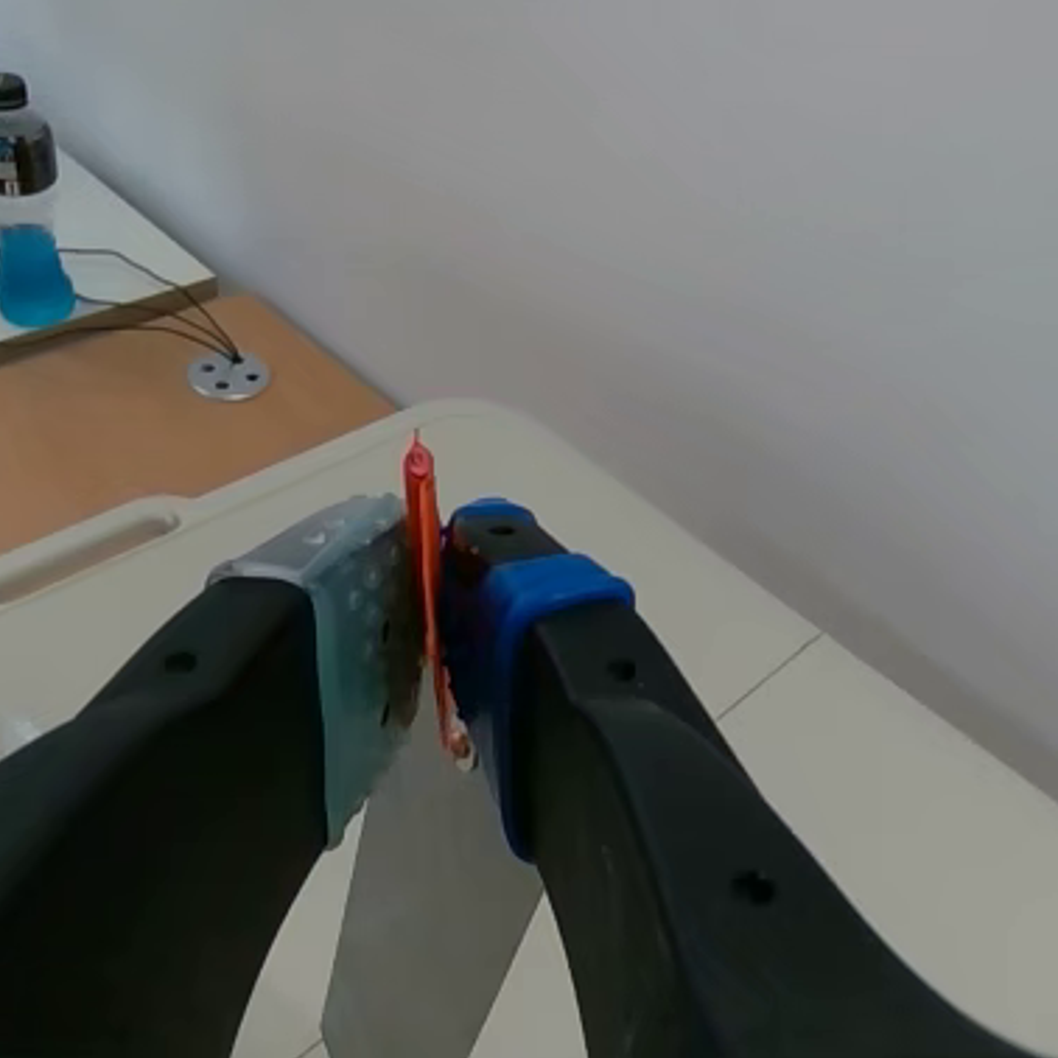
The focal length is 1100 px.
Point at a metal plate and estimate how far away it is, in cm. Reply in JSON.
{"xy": [216, 379], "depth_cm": 100.8}
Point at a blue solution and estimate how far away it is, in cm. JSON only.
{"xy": [34, 295], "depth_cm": 101.0}
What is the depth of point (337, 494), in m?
0.601
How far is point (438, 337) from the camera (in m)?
0.939
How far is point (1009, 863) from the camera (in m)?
0.489
